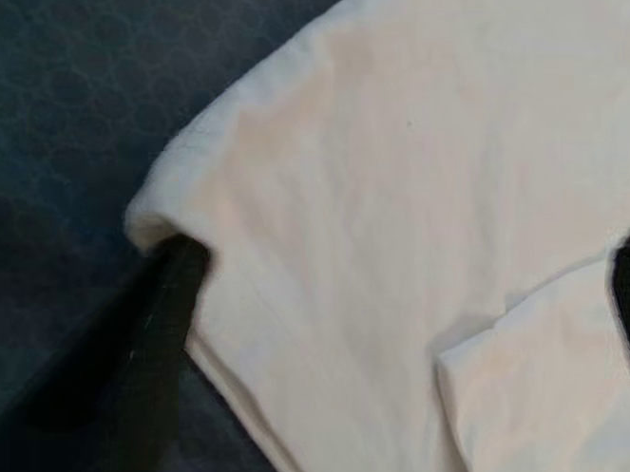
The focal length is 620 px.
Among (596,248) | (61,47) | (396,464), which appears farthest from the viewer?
(596,248)

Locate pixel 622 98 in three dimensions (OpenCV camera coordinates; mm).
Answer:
(149, -67, 292)

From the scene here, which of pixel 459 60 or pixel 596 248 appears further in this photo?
pixel 596 248

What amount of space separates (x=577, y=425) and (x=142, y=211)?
0.21m

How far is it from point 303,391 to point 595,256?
17.7 cm

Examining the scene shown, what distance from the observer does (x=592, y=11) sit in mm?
271

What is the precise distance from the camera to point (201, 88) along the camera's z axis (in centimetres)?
14.2

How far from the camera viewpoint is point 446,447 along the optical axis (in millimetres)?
197

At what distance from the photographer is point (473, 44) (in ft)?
0.69

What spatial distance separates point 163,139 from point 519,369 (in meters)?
0.16

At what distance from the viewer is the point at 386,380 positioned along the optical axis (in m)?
0.18

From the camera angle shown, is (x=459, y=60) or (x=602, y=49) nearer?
(x=459, y=60)

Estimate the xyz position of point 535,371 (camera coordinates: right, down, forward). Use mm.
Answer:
(85, 53, 230)

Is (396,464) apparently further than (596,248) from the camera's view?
No

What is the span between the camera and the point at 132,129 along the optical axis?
0.13 metres

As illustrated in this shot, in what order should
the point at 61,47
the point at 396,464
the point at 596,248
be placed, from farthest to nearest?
the point at 596,248, the point at 396,464, the point at 61,47

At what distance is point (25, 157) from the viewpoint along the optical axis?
0.383ft

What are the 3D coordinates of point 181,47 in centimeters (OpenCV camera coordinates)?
(-2.9, -4.1, 13.8)

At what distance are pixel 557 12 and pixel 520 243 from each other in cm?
9.8

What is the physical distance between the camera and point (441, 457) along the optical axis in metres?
0.20

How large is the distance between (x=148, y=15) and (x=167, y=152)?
29mm

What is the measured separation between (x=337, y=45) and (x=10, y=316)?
4.04 inches

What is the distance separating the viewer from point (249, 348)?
0.476ft
